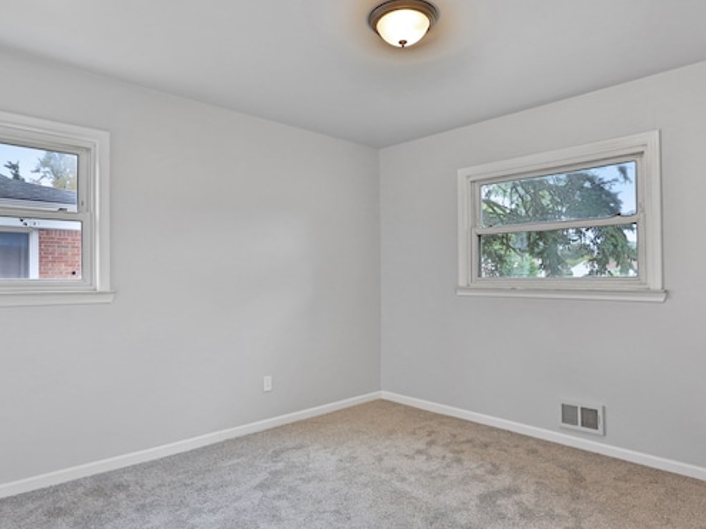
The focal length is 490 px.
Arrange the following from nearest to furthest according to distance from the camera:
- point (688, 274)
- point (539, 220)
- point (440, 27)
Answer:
point (440, 27) < point (688, 274) < point (539, 220)

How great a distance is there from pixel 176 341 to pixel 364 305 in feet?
5.98

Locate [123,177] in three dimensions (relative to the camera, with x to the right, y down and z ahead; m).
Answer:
(-1.44, -0.54, 3.04)

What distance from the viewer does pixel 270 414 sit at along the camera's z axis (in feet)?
12.4

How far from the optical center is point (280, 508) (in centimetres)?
247

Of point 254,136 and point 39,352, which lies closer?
point 39,352

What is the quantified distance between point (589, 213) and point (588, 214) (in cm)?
1

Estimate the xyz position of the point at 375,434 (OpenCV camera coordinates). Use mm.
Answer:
(168, 1265, 3622)

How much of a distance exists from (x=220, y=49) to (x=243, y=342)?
6.55 ft

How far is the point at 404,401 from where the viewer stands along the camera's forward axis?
4.44 meters

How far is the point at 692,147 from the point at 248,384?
3.25m

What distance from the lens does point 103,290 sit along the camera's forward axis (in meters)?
2.93

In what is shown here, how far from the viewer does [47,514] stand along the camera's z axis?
237 centimetres

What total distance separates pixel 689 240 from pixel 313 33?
244 centimetres

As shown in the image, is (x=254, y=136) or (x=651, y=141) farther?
(x=254, y=136)

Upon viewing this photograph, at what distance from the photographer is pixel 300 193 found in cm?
406

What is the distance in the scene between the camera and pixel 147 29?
2.44 meters

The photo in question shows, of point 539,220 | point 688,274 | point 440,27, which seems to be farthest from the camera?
point 539,220

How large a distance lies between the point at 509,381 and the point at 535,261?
0.92 m

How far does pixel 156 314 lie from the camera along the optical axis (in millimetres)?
3171

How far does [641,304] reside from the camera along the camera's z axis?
10.2 ft

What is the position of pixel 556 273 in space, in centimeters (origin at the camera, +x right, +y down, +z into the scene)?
(147, 6, 360)
